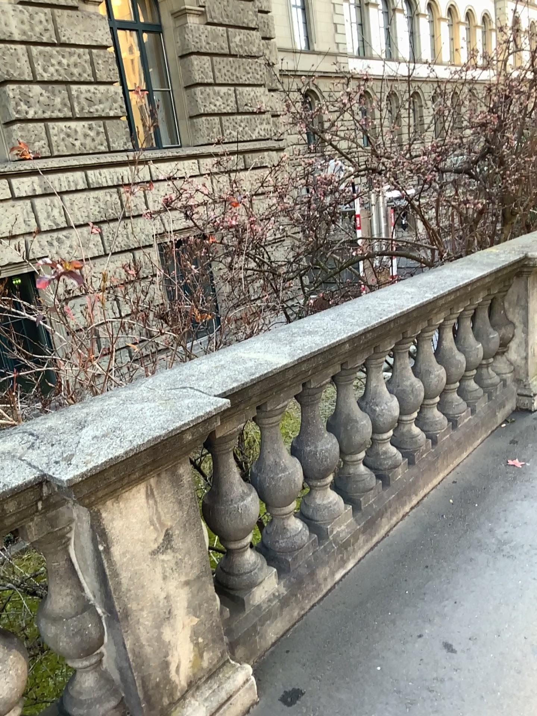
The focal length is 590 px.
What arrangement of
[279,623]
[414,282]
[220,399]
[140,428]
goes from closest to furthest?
1. [140,428]
2. [220,399]
3. [279,623]
4. [414,282]

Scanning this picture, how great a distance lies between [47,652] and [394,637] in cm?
123

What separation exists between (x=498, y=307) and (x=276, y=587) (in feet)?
7.68

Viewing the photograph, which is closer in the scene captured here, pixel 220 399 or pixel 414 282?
pixel 220 399

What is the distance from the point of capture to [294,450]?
2.33 metres

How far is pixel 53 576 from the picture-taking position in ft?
5.11

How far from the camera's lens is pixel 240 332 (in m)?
2.63

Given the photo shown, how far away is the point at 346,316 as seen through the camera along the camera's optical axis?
2.45 meters

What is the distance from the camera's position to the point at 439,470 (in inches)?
122

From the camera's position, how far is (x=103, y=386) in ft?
5.93

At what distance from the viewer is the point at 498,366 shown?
374cm

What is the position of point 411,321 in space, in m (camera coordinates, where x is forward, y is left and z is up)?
(2.67, -0.65, 0.13)

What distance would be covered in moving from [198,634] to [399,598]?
35.4 inches

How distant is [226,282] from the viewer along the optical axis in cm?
260

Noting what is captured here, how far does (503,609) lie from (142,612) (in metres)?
1.38

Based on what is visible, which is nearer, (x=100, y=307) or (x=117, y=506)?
(x=117, y=506)

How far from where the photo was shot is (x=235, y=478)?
2.02 meters

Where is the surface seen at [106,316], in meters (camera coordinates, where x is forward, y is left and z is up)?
(2.09, 0.57, 0.12)

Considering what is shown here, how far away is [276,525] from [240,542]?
26 centimetres

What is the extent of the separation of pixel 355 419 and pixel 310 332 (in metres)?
0.52

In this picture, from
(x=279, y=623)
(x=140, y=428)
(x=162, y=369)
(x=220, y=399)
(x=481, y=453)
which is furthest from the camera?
(x=481, y=453)

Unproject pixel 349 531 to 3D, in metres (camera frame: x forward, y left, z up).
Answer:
(2.54, -0.35, -0.78)
